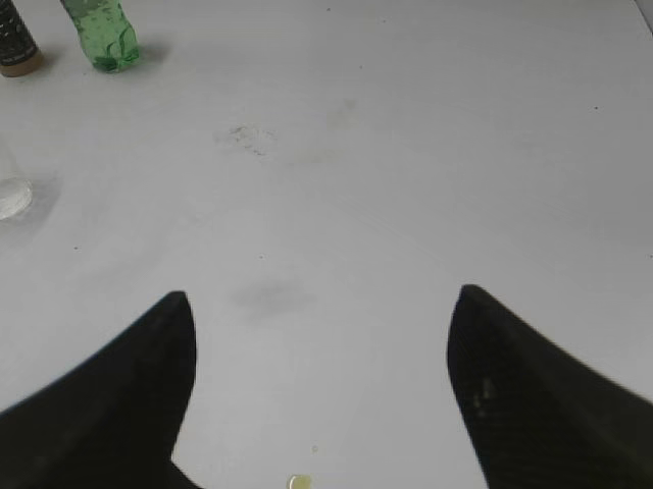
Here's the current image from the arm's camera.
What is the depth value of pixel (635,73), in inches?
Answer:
20.0
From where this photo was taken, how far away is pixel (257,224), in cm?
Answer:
42.0
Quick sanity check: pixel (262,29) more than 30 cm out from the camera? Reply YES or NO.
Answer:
YES
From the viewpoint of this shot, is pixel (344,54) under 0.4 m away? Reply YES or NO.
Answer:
NO
